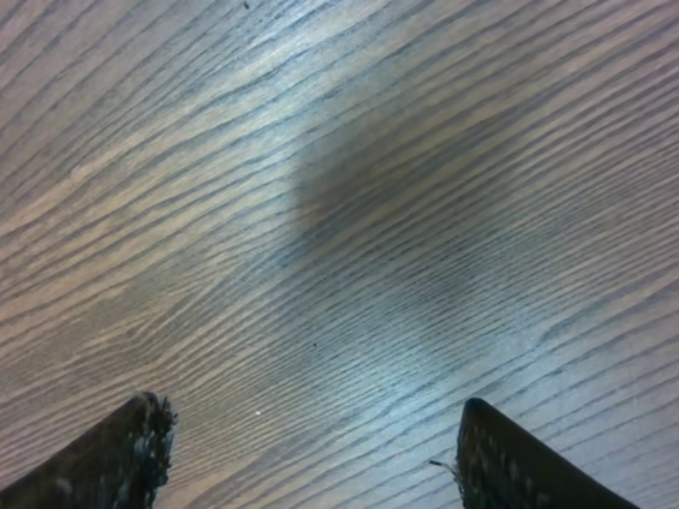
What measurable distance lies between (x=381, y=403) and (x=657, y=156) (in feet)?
0.51

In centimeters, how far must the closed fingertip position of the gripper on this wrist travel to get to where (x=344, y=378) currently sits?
12.8

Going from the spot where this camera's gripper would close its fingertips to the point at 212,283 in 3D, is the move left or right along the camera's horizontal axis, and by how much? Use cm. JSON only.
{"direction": "left", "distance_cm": 5.4}

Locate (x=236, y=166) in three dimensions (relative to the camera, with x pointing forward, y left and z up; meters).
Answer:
(0.190, 0.043, 0.037)

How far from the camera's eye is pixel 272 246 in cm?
20.0

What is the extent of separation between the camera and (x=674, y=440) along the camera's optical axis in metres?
0.22

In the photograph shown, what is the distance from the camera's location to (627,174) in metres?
0.18

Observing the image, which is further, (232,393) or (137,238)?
(232,393)

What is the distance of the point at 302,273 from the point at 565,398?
136 millimetres

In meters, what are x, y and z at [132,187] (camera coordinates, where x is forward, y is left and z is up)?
(0.195, 0.090, 0.029)

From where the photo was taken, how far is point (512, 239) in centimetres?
19.4

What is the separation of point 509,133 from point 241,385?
166 mm

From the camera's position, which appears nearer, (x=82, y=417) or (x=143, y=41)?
(x=143, y=41)

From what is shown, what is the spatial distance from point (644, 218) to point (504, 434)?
0.505 ft

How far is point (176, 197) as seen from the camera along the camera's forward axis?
195 millimetres

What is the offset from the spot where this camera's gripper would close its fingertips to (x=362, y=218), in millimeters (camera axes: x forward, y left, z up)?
(100, -14, 50)

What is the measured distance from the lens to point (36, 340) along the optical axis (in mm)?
222

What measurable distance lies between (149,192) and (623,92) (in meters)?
0.19

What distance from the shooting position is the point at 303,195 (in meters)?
0.19

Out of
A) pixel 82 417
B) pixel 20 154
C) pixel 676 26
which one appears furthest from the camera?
pixel 82 417

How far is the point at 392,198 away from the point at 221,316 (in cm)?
9.5

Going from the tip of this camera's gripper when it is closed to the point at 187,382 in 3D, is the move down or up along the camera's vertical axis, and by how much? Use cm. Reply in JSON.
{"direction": "down", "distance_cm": 2.9}

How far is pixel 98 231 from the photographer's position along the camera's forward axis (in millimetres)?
202

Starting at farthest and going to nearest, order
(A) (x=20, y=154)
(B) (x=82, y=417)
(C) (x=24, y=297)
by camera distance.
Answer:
(B) (x=82, y=417), (C) (x=24, y=297), (A) (x=20, y=154)

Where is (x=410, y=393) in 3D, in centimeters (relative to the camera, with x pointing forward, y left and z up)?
(22.1, -3.4, -6.7)

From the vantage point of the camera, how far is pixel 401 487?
0.786 ft
